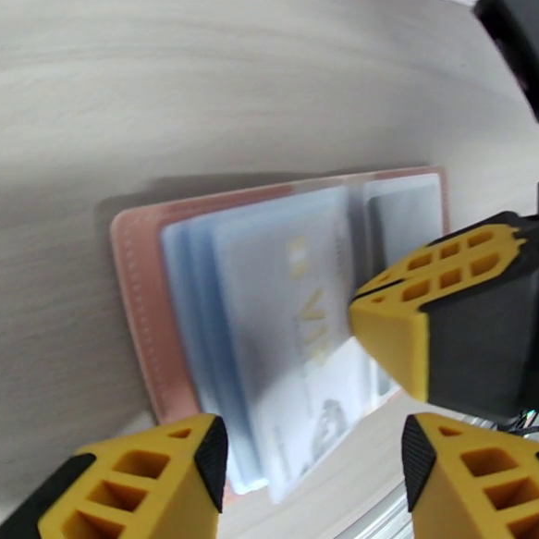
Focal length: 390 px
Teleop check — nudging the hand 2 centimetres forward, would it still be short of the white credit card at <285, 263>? yes
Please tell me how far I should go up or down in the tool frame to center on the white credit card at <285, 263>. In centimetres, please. 2.9 up
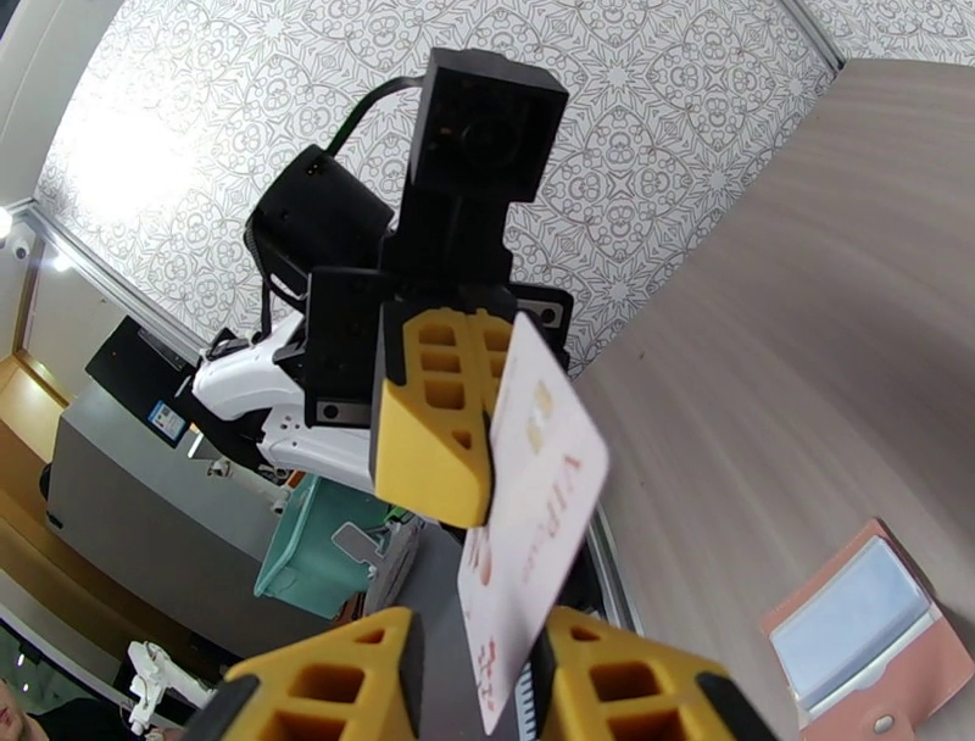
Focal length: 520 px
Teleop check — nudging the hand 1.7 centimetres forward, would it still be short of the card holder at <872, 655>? yes
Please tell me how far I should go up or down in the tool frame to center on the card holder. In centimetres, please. 13.6 down
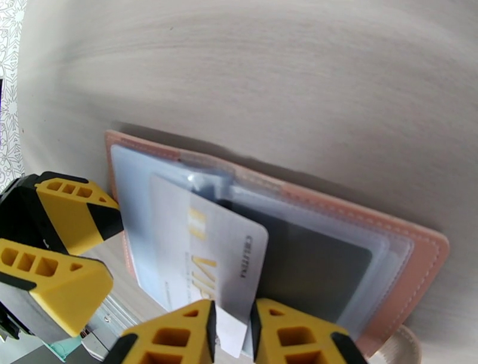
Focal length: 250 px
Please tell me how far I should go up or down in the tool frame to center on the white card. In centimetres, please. 2.4 up
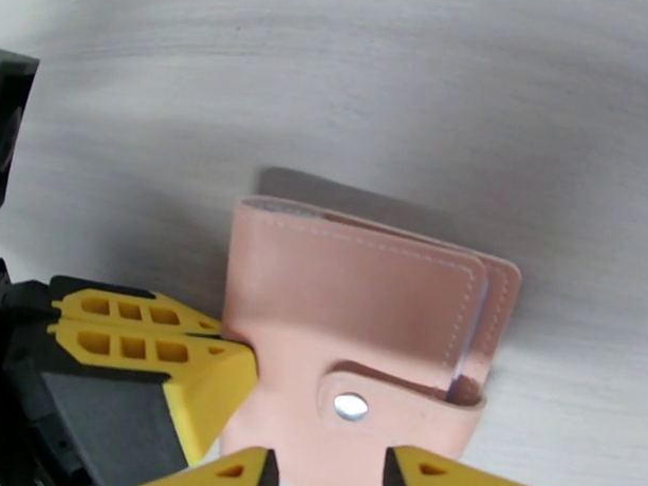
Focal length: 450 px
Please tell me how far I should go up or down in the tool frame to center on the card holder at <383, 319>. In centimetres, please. 1.3 up
